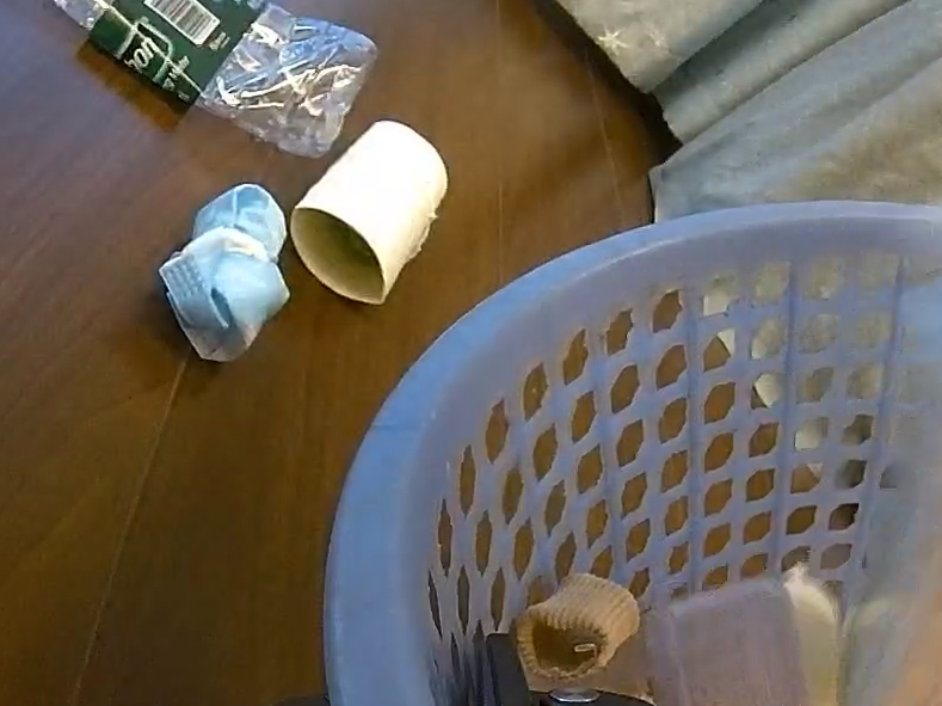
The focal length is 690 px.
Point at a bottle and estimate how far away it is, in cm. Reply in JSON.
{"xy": [155, 0], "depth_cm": 30.4}
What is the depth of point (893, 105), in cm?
61.6
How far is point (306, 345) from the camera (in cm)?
30.2
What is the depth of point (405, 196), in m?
0.319
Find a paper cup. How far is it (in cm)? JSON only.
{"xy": [368, 216], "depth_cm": 30.3}
